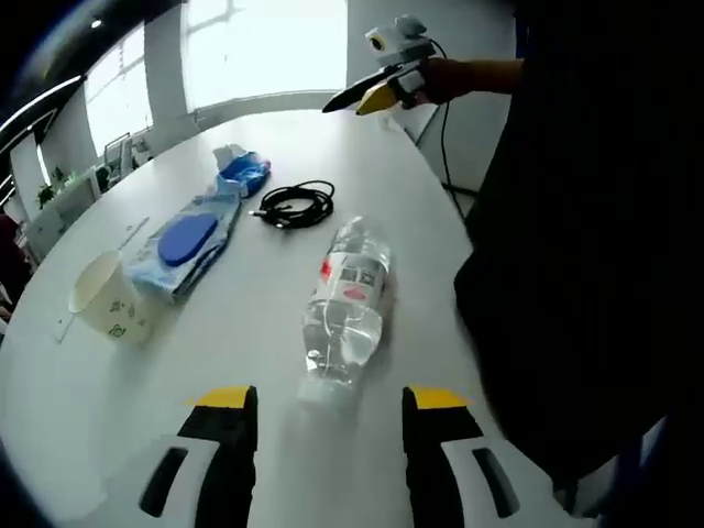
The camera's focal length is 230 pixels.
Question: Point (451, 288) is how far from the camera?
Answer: ~23.1 centimeters

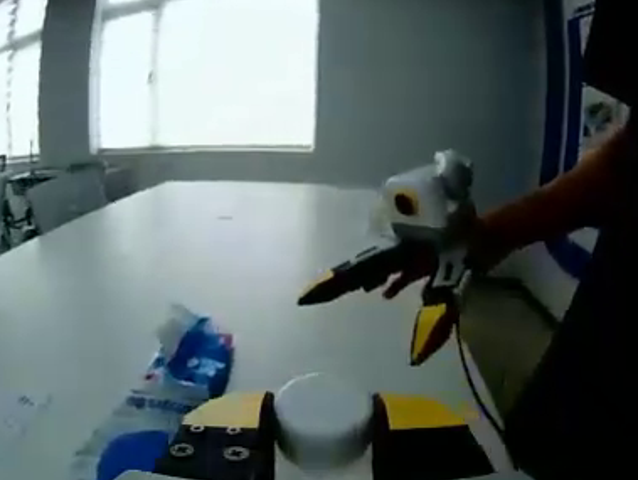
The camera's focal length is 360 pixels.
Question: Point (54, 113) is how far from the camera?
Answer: ~238.1 centimeters

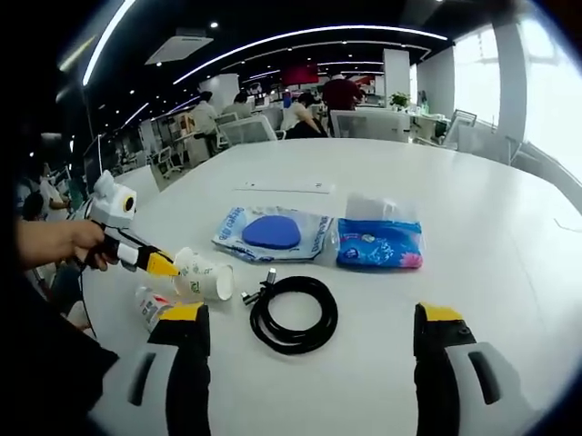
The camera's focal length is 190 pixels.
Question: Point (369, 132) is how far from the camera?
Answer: ~103.2 centimeters

